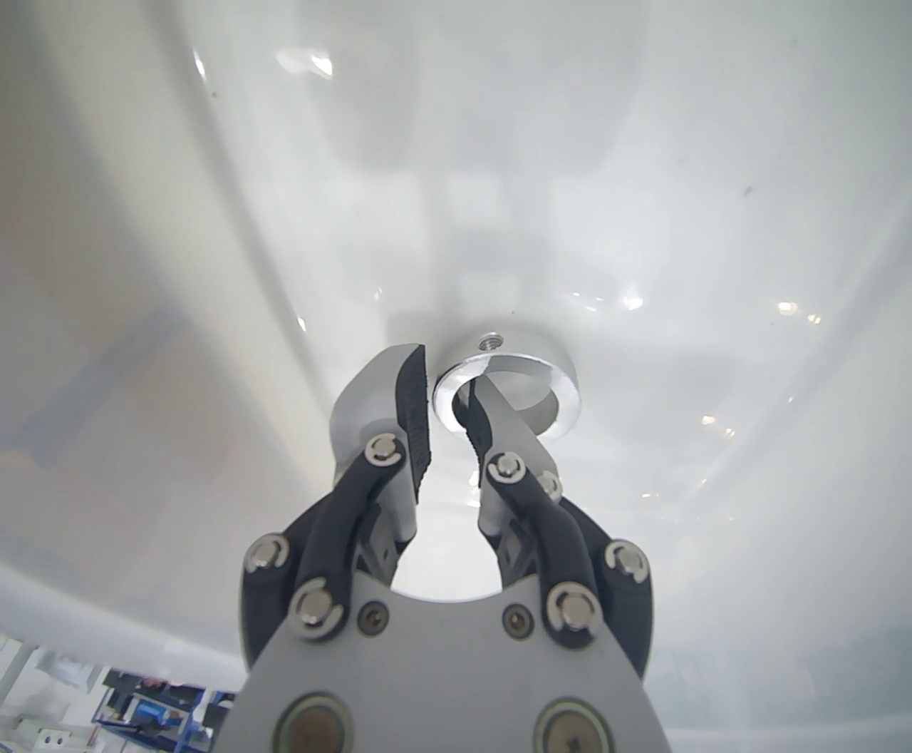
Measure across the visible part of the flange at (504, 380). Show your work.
Real size ≈ 4.7 cm
Edges: (439, 375), (577, 386)
Apparent size = √((577 − 439)² + (386 − 375)²) = 138 px
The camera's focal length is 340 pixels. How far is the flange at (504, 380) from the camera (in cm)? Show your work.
Distance = focal length × real size / apparent size = 340 × 4.7 / 138 = 11.6 cm
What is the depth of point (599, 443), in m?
0.15
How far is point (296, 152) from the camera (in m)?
0.09
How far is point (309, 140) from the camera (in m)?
0.08
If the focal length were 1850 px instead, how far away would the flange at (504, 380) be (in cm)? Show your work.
Distance = focal length × real size / apparent size = 1850 × 4.7 / 138 = 63.0 cm
